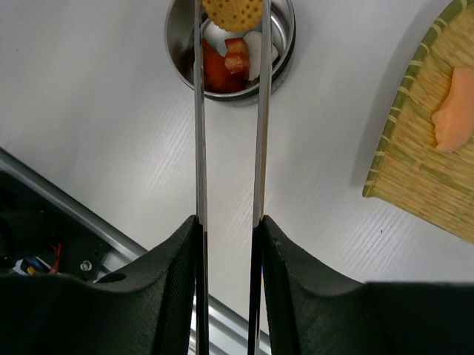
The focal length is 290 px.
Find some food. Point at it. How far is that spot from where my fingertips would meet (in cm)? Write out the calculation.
Where the fingertips would meet: pixel (229, 219), depth ≈ 14.9 cm
Food: pixel (453, 120), depth ≈ 25.6 cm
Forward = object depth − fingertip depth = 25.6 − 14.9 = 10.7 cm
Right of the fingertips ≈ 19.7 cm
Down from the fingertips ≈ -7.4 cm
Total distance = √(forward² + right² + down²) = √(10.7² + 19.7² + (-7.4)²) = 23.6 cm
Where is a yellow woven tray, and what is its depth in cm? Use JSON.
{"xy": [425, 181], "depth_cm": 26.6}
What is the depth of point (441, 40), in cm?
25.0
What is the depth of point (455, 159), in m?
0.266
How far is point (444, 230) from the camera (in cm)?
28.5
